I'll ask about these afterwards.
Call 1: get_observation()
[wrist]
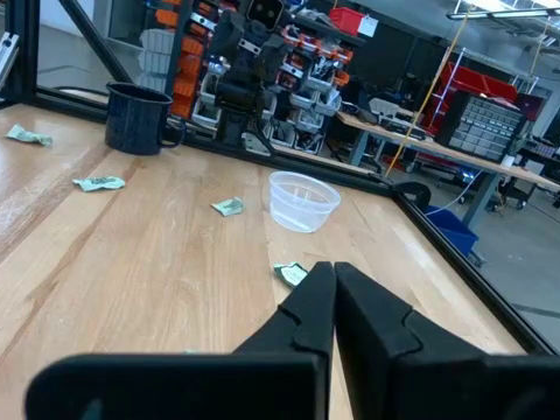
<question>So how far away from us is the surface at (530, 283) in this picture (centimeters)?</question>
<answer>277</answer>
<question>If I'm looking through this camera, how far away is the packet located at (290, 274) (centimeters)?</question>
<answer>42</answer>
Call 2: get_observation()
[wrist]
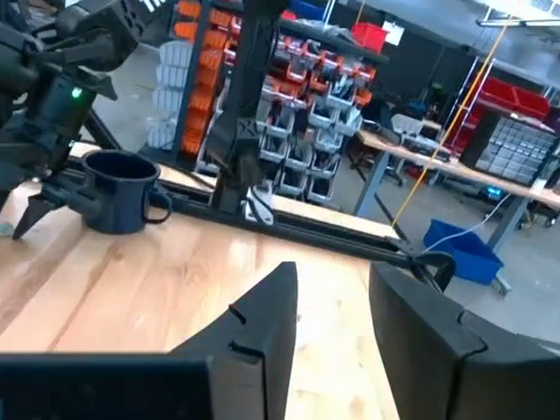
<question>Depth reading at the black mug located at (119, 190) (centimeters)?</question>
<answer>49</answer>
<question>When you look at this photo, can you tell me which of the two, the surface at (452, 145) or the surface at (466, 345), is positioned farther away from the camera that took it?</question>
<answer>surface at (452, 145)</answer>
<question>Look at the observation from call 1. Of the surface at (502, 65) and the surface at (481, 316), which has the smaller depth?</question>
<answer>surface at (481, 316)</answer>
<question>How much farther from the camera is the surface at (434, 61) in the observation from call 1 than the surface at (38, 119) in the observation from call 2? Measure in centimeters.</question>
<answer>395</answer>
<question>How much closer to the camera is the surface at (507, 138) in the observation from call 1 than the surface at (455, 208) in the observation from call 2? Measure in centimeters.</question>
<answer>139</answer>
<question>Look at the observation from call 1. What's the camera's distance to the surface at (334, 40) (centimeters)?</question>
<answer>216</answer>
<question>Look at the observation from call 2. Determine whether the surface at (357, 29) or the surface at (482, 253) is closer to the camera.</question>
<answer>surface at (357, 29)</answer>
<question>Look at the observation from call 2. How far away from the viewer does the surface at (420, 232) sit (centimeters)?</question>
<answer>302</answer>
